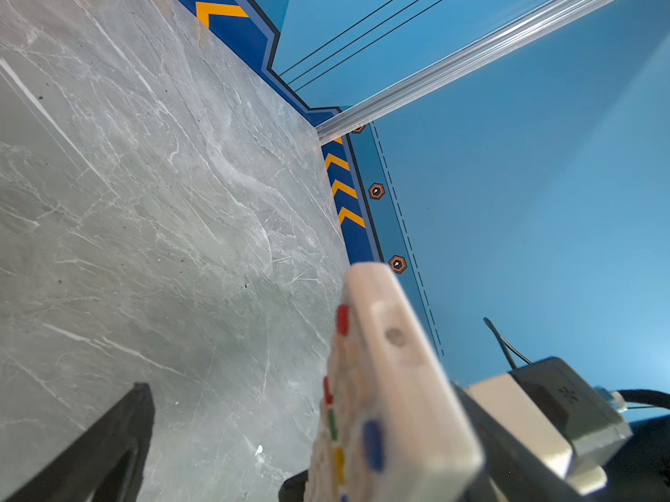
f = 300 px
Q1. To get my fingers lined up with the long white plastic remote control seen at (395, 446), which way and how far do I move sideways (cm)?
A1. Right: 1.8 cm

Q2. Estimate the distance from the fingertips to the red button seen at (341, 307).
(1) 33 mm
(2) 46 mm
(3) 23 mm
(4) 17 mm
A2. 1

